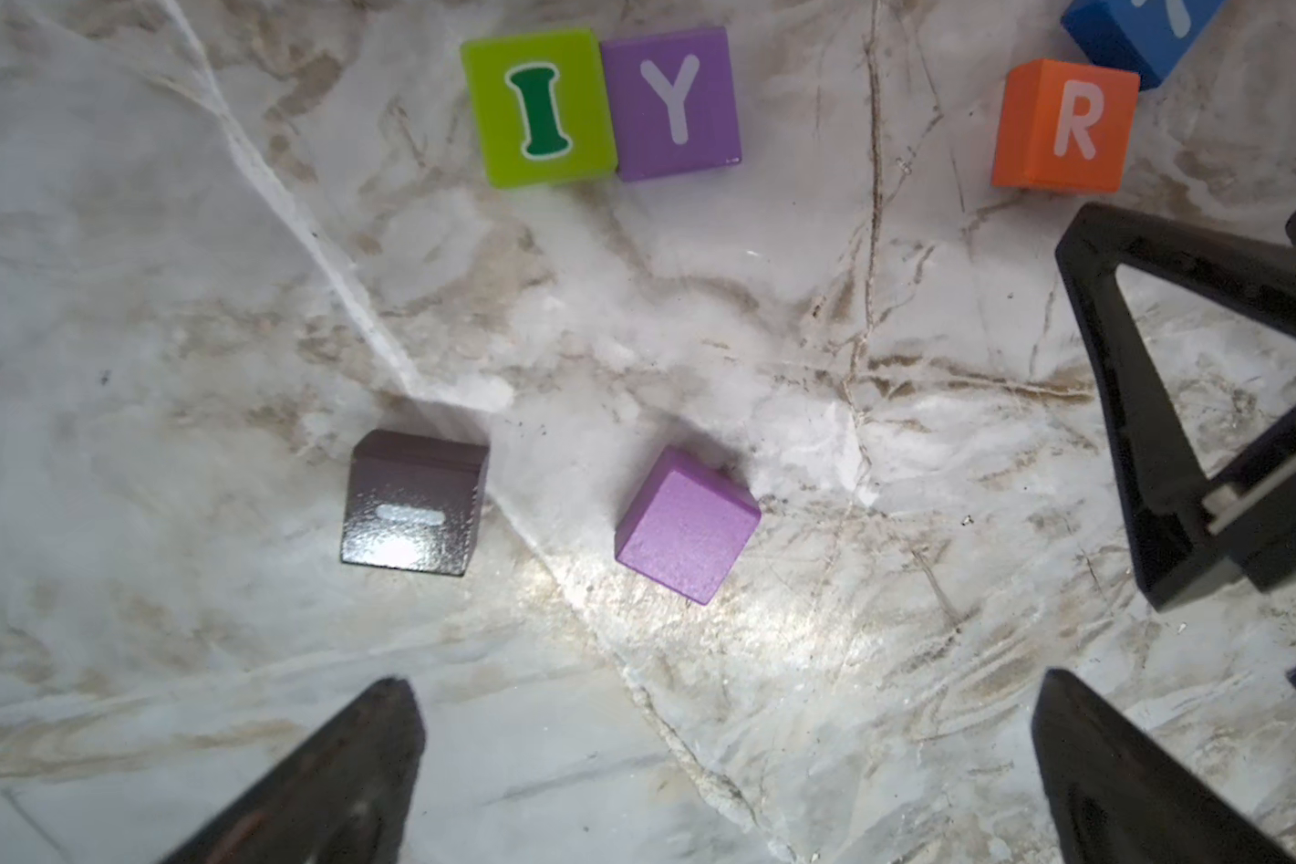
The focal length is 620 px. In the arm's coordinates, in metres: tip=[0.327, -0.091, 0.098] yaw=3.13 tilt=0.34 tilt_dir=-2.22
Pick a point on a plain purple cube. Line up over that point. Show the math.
Plain purple cube: at (684, 525)
Going straight down, the gripper lands at: (672, 506)
Gap right in the image: about 0.004 m
Gap up in the image: about -0.006 m
Image right, in the arm's axes = (cos(yaw), sin(yaw)) = (cos(3.13), sin(3.13)) = (-1.000, 0.012)
Image up, in the arm's axes = (-sin(yaw), cos(yaw)) = (-0.012, -1.000)
Move = gap right * image right + gap up * image up = 0.004 * (-1.000, 0.012) + (-0.006) * (-0.012, -1.000) = (-0.004, 0.006) m
Goal = tip + move = (0.327, -0.091) + (-0.004, 0.006) = (0.323, -0.085) m
Distance to move = sqrt((-0.004)^2 + 0.006^2) = 0.007 m
Lined up before the move (within 0.02 m)? 0.007 < 0.02, so yes
